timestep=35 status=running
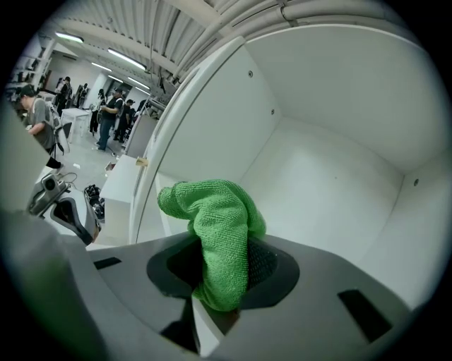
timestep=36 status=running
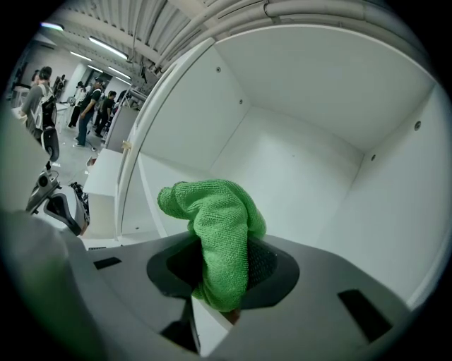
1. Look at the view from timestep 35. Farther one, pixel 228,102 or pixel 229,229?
pixel 228,102
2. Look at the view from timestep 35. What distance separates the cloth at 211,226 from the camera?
~78 millimeters
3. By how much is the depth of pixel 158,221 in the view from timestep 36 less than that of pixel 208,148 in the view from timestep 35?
118 millimeters
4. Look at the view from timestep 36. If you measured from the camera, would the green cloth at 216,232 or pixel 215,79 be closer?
the green cloth at 216,232
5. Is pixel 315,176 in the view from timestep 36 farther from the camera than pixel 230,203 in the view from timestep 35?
yes
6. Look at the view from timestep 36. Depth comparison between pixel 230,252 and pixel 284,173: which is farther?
pixel 284,173
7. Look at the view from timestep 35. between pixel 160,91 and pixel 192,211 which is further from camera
pixel 160,91
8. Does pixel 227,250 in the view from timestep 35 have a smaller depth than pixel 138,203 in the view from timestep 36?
yes
